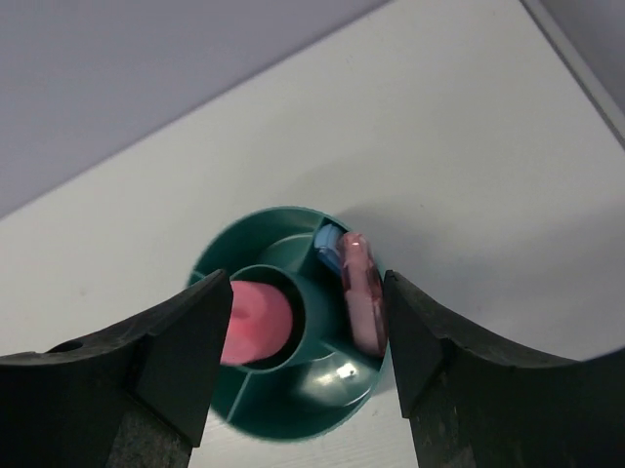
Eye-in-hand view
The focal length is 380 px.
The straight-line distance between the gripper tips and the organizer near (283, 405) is 18cm.
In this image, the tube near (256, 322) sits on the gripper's left.
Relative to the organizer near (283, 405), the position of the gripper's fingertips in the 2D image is higher.
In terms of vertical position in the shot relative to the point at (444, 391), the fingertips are further up.
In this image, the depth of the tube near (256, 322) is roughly 18cm.
